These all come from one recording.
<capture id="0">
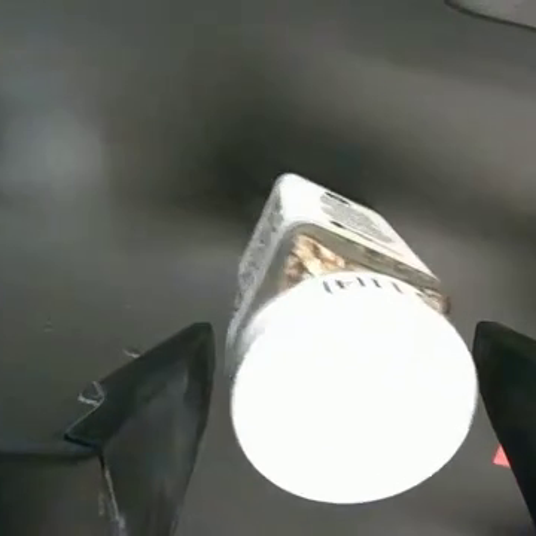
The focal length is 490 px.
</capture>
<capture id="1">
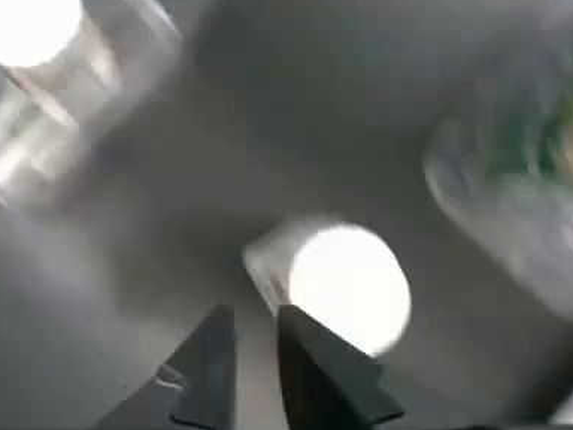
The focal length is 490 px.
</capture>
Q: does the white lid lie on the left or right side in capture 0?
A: right
